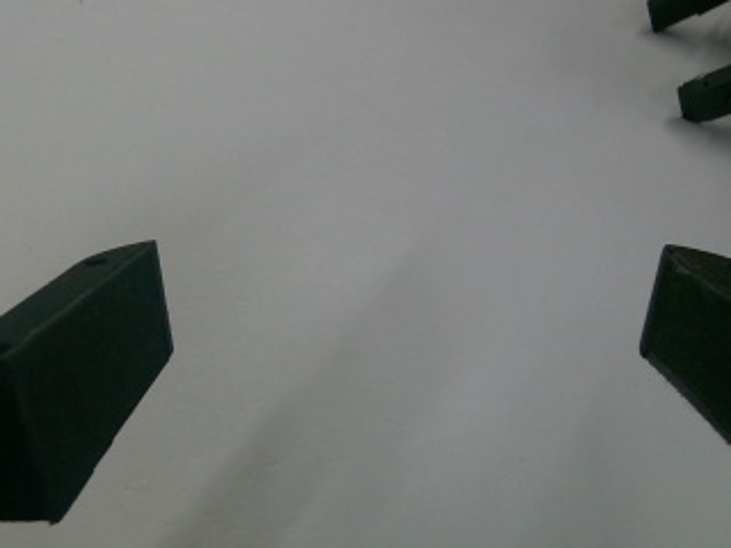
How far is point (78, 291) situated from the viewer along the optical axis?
0.073 m

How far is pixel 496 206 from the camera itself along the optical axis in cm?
20.5

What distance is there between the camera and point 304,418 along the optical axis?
155 mm

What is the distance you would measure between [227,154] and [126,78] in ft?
0.213

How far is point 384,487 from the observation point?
147 millimetres

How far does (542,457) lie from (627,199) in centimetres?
12.2

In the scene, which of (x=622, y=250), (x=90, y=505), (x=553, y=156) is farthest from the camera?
(x=553, y=156)

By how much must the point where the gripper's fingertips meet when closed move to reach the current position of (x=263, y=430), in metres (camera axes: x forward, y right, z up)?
(0.039, -0.043, -0.041)

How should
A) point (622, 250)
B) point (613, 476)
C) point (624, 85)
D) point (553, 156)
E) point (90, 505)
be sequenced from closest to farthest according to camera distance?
point (90, 505)
point (613, 476)
point (622, 250)
point (553, 156)
point (624, 85)

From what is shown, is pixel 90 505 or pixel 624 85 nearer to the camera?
pixel 90 505

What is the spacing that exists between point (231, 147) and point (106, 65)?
0.077 metres

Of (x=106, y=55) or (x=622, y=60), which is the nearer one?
(x=106, y=55)

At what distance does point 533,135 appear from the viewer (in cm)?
22.7

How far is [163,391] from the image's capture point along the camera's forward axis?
0.505 feet

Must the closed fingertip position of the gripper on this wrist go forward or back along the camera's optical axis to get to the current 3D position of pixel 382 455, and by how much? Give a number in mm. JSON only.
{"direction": "forward", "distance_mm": 40}

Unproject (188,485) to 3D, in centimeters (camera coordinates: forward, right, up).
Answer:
(14.2, -5.1, -6.0)

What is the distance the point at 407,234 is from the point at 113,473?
4.97 inches

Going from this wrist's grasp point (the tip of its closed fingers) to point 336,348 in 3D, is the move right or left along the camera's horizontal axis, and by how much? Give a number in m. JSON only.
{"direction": "left", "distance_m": 0.022}

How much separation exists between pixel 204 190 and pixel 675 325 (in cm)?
16.6

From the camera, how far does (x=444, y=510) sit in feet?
0.478

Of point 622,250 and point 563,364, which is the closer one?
point 563,364

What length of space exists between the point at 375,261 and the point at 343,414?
0.058 m

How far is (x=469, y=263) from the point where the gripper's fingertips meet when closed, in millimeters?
83

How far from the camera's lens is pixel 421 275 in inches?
7.31

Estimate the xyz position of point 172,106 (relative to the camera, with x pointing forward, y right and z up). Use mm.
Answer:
(216, -84, 73)

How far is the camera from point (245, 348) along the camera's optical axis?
6.46 inches

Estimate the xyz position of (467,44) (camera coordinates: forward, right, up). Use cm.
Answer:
(25.5, 5.3, 12.0)
